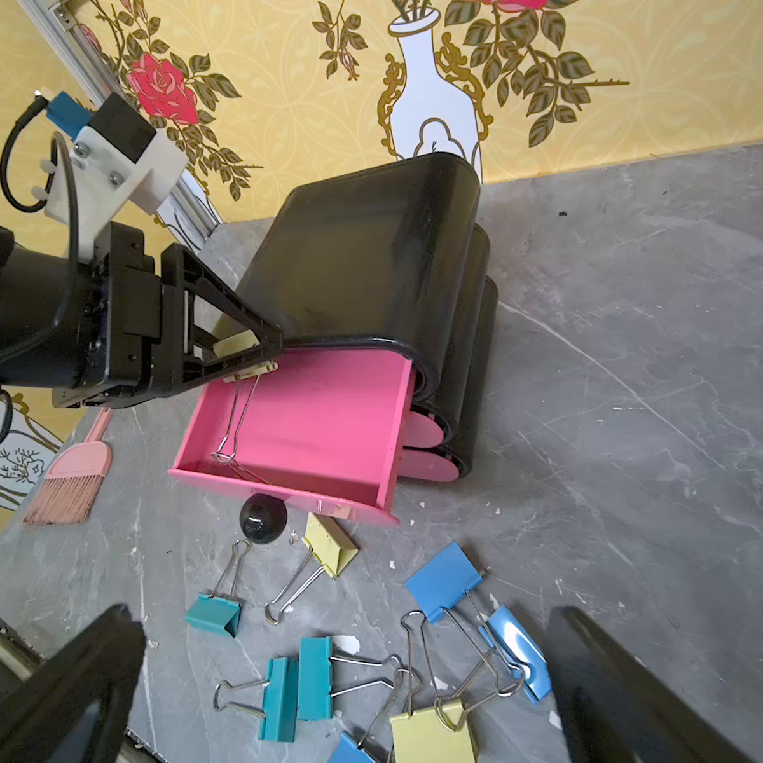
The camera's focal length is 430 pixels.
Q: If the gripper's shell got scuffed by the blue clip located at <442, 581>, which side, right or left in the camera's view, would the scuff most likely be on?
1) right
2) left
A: 1
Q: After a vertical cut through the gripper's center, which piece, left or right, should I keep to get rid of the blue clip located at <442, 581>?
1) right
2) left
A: 2
